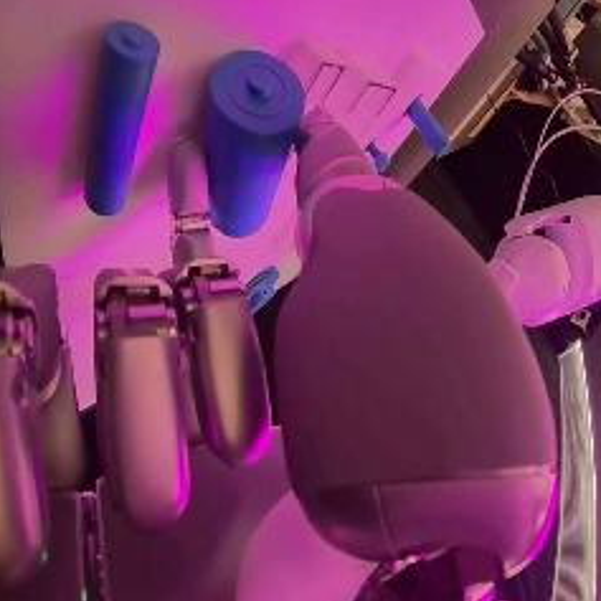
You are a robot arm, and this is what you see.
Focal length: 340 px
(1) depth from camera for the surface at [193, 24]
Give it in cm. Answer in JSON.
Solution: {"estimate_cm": 8.0}
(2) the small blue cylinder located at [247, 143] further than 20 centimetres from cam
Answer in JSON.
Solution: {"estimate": false}
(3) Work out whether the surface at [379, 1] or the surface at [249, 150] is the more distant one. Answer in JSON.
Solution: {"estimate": "surface at [379, 1]"}
